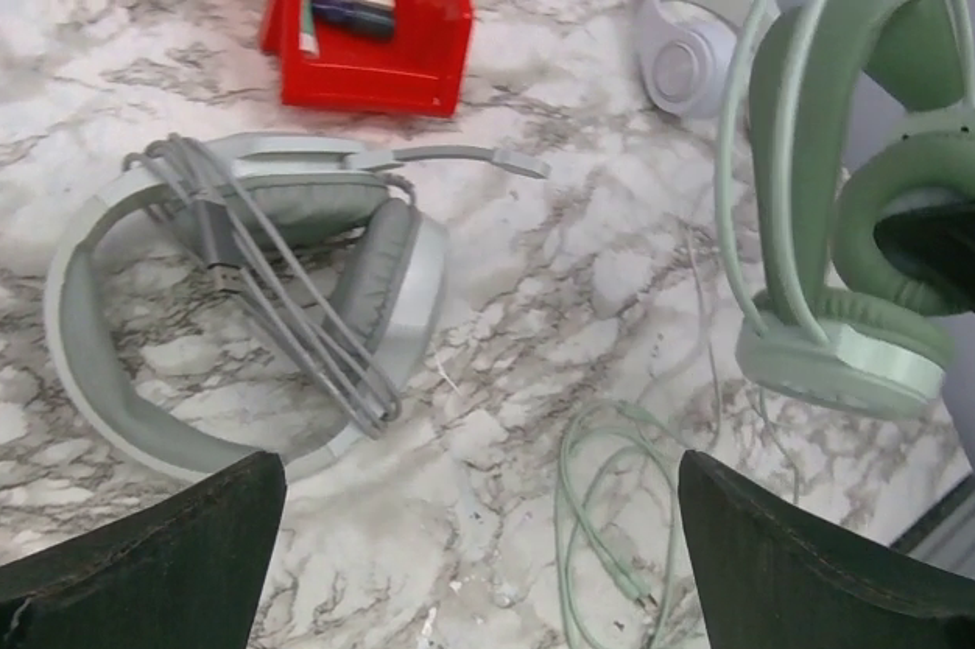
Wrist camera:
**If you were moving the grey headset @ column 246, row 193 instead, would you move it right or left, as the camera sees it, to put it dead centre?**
right

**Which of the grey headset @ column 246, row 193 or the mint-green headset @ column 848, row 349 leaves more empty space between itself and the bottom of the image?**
the grey headset

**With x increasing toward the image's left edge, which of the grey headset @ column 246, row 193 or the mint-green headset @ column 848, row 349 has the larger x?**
the grey headset

